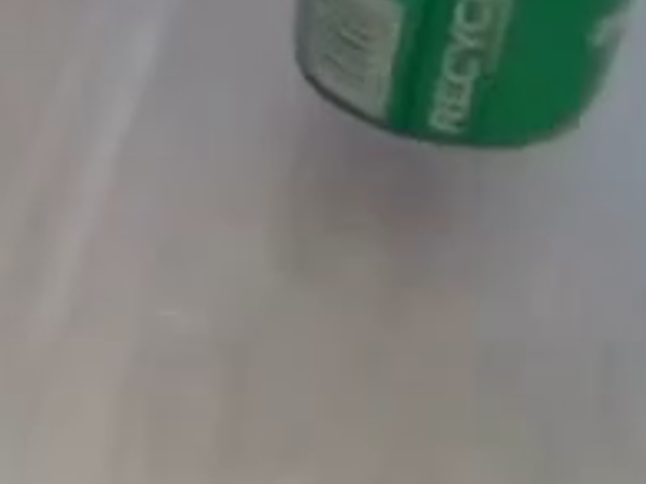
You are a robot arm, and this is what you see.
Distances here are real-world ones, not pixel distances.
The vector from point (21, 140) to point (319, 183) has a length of 69 mm.
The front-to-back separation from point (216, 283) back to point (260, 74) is 40 mm.
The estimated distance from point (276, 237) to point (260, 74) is 51 mm.
